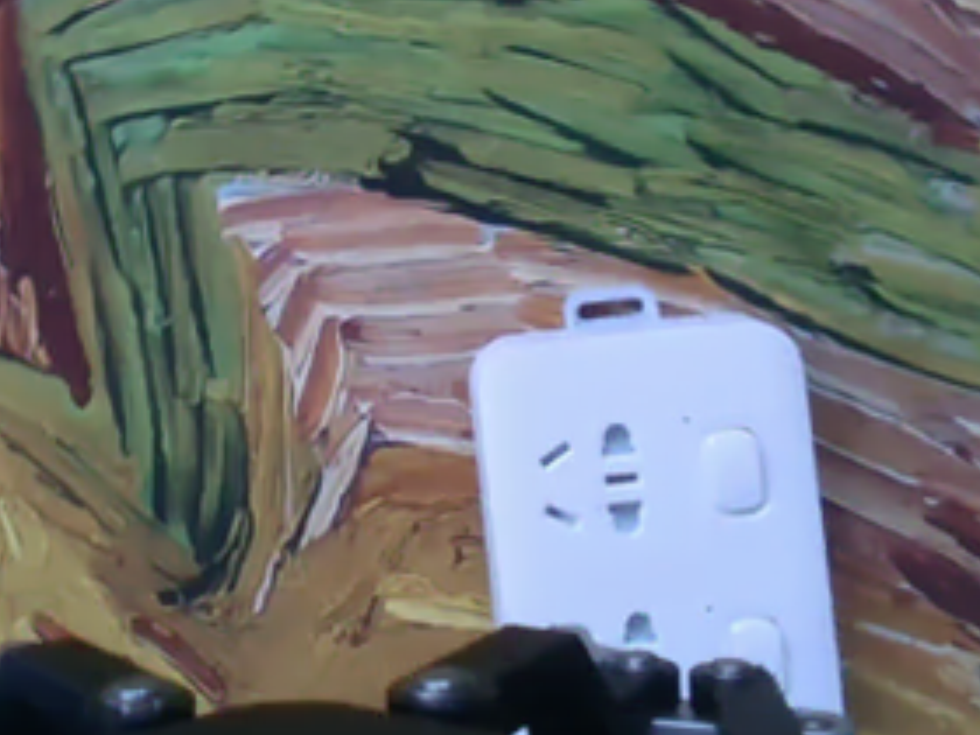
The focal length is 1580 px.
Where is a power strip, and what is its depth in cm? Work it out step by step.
Pixel: (638, 407)
Endpoints: (489, 527), (816, 490)
Apparent size = sqrt((816 - 489)^2 + (527 - 490)^2) = 329 px
Physical size: about 7.3 cm
Depth = focal length * physical size / apparent size = 1580 * 7.3 / 329 = 35.1 cm
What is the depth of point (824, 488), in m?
0.38
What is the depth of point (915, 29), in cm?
38.0
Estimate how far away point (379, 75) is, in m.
0.38
